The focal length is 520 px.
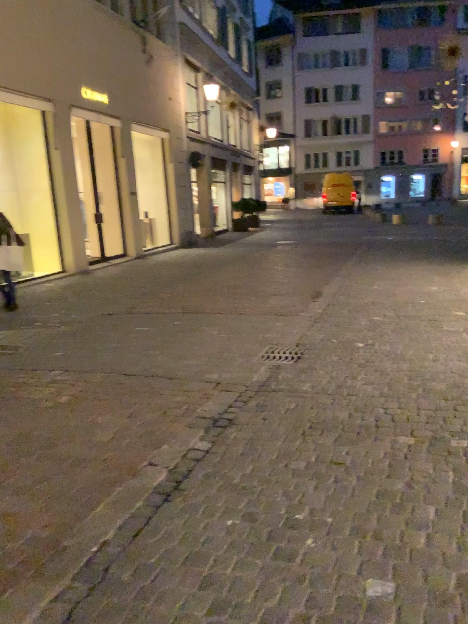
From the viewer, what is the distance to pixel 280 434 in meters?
3.01

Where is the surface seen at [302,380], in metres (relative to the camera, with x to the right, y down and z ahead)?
(0.52, 0.57, 3.90)

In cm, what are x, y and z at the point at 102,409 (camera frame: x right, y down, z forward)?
(-89, 71, 351)

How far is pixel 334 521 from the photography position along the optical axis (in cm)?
212

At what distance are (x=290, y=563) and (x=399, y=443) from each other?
44.2 inches

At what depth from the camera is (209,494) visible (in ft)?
7.91

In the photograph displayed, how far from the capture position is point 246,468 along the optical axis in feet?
8.66

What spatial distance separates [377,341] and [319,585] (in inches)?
125

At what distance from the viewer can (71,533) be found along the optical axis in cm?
218

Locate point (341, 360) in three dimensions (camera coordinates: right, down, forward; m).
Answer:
(0.90, 0.46, 4.27)

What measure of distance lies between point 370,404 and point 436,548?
57.2 inches

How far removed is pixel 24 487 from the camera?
2.57 meters

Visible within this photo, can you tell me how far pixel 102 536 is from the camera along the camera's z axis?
2.16m

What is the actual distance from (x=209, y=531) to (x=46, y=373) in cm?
268

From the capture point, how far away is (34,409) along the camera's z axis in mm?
3559

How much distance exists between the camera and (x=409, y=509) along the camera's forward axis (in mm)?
2160

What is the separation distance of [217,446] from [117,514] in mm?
757
